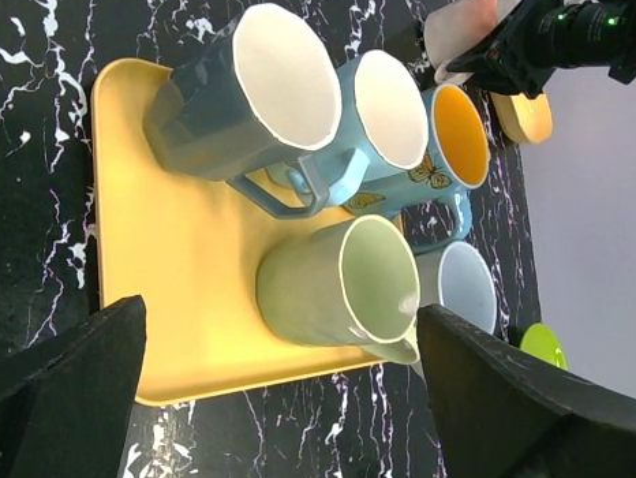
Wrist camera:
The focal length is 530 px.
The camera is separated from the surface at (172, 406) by 32.8 centimeters.
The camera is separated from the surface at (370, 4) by 59.3 centimeters.
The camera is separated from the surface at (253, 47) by 27.8 centimeters.
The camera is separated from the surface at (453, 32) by 63.6 centimeters.
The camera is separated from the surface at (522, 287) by 73.9 centimeters.
